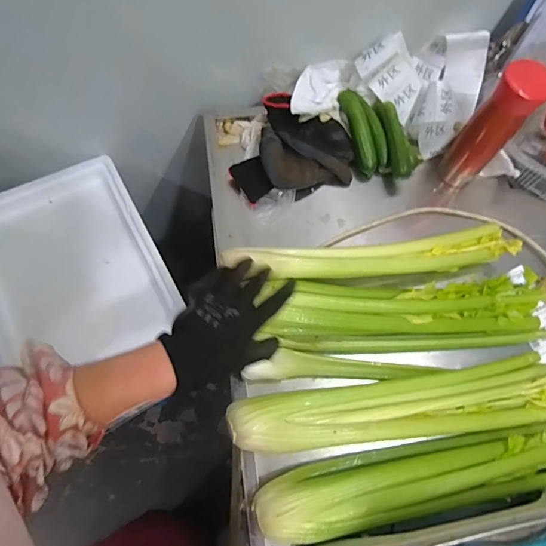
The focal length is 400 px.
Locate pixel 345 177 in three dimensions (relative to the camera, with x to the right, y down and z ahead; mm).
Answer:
(117, -154, 640)

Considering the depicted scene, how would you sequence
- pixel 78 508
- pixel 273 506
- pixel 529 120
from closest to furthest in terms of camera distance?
pixel 273 506 → pixel 529 120 → pixel 78 508

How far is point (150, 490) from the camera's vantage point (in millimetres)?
1151

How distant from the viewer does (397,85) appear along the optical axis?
639 mm

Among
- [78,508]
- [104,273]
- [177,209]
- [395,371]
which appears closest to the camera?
[395,371]

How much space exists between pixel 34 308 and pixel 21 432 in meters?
0.443

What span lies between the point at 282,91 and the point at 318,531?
2.015ft

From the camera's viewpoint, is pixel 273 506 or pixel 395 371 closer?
pixel 273 506

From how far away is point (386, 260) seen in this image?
0.563 meters

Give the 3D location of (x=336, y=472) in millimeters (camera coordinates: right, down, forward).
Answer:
(74, 236, 470)

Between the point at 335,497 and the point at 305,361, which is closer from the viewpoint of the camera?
the point at 335,497

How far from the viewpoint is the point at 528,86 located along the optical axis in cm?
49.4

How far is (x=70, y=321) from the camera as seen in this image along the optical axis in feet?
2.266

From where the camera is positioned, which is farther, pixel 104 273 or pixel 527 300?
pixel 104 273

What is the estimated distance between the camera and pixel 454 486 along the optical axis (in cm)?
46.3

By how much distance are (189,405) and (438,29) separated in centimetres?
113.4

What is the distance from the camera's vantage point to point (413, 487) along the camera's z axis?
45.8 centimetres

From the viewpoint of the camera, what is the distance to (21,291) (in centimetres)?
70.8

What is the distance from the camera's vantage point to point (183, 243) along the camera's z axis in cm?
101.6

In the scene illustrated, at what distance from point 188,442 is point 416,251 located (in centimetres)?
96.6

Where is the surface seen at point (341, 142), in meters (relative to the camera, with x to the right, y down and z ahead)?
(0.111, -0.213, 0.648)

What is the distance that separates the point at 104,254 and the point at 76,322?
0.129 meters

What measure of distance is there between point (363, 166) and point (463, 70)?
230 millimetres
